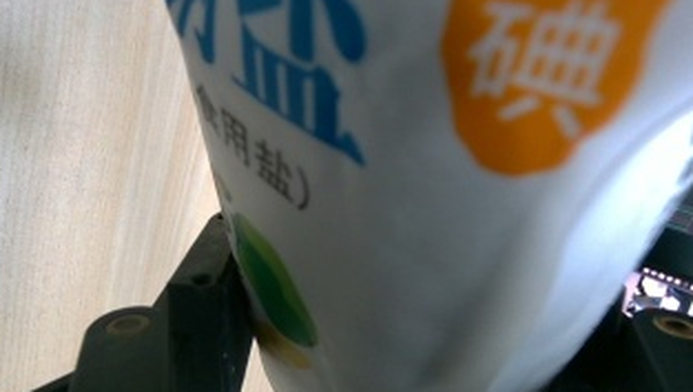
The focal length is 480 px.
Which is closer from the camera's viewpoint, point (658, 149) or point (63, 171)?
point (658, 149)

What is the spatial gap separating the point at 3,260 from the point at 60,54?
0.234ft

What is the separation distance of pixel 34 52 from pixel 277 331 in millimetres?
128

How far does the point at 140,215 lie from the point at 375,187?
0.586 ft

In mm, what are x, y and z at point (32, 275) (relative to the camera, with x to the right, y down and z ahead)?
(-113, 29, 167)

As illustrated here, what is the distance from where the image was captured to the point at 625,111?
4.2cm

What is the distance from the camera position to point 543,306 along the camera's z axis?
2.21 inches

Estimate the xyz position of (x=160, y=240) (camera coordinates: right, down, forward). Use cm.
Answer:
(-8.5, 2.0, 21.7)

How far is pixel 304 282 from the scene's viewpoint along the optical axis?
0.063 meters

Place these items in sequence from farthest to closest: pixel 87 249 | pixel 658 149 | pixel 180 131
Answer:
pixel 180 131
pixel 87 249
pixel 658 149

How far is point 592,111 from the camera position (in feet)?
0.137

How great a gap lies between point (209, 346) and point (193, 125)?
15.3 cm

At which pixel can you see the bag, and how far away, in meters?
[437, 167], 0.046 meters

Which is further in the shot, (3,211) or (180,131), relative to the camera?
(180,131)

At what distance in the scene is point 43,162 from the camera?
0.518 feet

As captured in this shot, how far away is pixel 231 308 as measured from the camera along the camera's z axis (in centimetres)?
7.9

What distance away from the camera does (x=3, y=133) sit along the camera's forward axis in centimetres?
14.4

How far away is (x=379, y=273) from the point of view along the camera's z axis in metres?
0.056
